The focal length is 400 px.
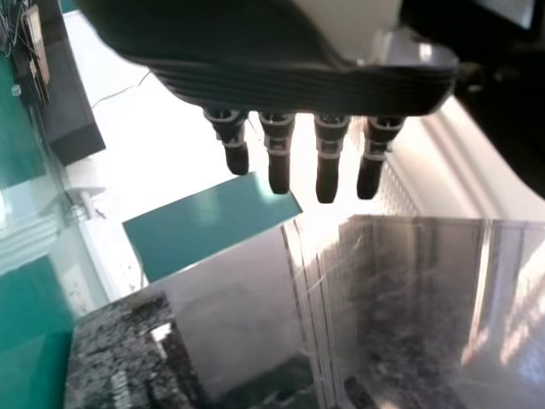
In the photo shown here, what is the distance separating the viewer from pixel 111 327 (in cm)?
28.4

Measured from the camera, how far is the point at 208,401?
142 millimetres

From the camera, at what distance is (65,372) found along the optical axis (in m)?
0.233

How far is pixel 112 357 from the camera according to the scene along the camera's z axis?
0.225 meters

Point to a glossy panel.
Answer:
(404, 303)

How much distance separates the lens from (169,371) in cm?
18.0

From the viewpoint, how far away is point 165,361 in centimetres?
19.4
